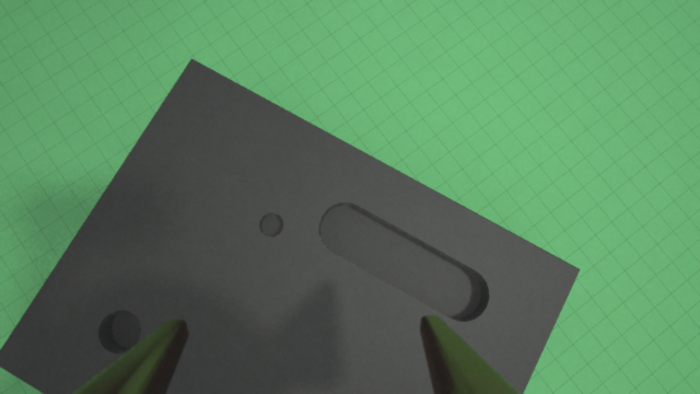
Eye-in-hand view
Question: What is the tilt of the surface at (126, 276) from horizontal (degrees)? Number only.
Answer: 0

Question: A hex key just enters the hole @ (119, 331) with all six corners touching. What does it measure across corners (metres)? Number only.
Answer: 0.018

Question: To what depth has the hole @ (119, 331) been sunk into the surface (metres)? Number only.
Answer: 0.010

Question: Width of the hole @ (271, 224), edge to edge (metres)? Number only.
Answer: 0.011

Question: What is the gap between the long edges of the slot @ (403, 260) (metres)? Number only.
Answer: 0.023

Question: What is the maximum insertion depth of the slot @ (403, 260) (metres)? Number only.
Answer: 0.011

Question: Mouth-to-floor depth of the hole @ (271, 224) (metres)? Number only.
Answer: 0.005

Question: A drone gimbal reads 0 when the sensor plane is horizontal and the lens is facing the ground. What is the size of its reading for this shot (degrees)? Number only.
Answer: 8

